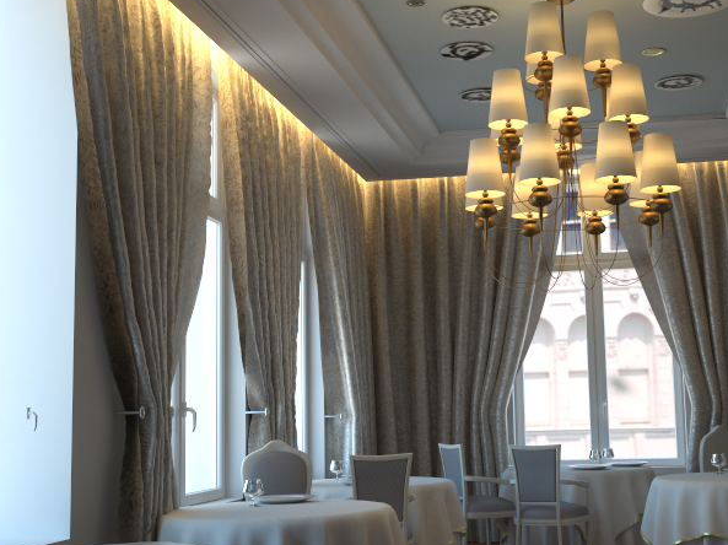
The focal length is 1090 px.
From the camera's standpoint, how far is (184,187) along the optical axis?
7.45 meters

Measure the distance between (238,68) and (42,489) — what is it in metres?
3.92

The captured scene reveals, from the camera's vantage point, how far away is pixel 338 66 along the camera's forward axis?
8.54 metres

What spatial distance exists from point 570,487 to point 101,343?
17.0ft

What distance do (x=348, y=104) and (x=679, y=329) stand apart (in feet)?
14.7

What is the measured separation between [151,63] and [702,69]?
4.88 m

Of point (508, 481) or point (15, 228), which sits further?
point (508, 481)

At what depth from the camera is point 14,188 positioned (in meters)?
6.32

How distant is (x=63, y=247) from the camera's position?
6203 millimetres

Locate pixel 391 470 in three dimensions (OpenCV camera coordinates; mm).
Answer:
(201, 1461, 8022)

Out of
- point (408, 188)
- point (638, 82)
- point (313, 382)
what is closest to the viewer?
point (638, 82)

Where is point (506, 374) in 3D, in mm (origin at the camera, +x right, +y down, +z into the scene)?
(1544, 1111, 11722)

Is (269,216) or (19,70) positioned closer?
(19,70)

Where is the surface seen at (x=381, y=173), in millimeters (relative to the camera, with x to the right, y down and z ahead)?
(194, -1096, 12090)

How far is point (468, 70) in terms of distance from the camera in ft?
30.7

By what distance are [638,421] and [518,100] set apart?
12313mm

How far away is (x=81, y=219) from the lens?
6275 millimetres

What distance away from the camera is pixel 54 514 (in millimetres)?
6015

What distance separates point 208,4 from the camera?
23.5 ft

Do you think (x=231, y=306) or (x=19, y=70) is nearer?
(x=19, y=70)

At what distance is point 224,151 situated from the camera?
27.9ft

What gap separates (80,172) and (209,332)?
9.50 ft

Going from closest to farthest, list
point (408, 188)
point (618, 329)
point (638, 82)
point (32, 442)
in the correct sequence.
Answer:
1. point (32, 442)
2. point (638, 82)
3. point (408, 188)
4. point (618, 329)
